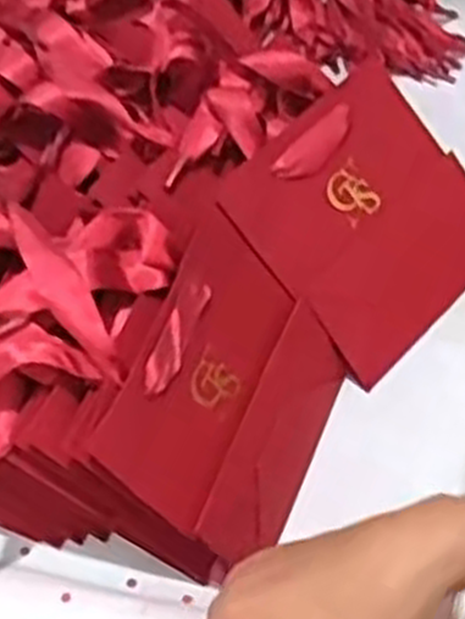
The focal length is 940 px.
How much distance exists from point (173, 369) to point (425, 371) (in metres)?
0.18

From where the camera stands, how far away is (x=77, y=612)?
0.46 m

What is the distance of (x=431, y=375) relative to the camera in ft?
1.76

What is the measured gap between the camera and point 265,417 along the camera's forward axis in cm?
47.6

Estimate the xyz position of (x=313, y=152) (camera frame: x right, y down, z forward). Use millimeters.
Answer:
(46, -85, 535)

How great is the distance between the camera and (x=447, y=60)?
0.67m

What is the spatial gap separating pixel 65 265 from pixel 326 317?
0.16 metres

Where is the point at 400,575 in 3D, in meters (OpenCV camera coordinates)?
(0.061, 0.097, 0.330)

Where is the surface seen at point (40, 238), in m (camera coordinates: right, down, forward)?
(-0.081, -0.029, 0.427)

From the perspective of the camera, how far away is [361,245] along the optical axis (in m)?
0.54

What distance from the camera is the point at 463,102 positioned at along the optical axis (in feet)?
2.13

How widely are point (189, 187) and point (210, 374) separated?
0.12 meters

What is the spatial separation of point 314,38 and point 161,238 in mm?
299

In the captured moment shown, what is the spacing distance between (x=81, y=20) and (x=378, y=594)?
1.299 ft

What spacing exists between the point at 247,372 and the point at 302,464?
6.3 centimetres

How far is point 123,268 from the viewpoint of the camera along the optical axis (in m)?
0.44

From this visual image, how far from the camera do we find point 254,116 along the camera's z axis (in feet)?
1.70

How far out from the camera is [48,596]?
46.7 cm
